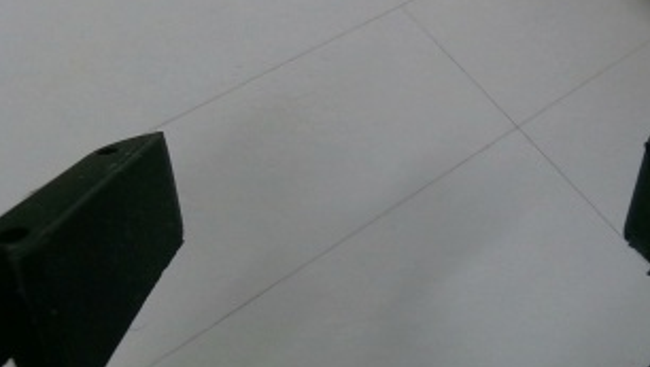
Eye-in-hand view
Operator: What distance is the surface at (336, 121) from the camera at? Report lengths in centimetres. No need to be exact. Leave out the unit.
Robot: 22
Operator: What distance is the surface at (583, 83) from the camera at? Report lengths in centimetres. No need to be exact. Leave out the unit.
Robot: 22
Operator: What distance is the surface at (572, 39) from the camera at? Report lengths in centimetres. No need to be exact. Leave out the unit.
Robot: 23
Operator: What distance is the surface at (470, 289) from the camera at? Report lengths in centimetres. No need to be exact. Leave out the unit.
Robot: 18
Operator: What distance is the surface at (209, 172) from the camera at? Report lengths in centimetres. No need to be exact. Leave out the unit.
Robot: 21
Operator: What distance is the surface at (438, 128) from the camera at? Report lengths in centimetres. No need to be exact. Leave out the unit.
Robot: 21
